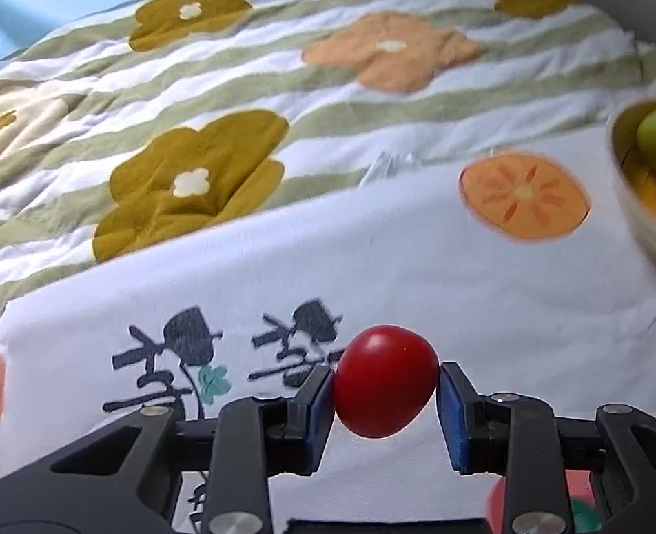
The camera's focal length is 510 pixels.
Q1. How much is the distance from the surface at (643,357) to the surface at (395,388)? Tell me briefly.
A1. About 170 millimeters apart.

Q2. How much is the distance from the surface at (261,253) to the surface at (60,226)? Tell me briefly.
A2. About 469 millimeters apart.

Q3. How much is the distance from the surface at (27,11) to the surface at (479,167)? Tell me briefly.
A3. About 1431 millimeters apart.

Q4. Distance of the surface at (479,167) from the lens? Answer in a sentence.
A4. The camera is 330 millimeters from the surface at (479,167).

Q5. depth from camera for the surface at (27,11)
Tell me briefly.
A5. 1150 millimeters from the camera.

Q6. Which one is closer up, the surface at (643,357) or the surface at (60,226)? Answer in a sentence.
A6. The surface at (643,357) sits closer.

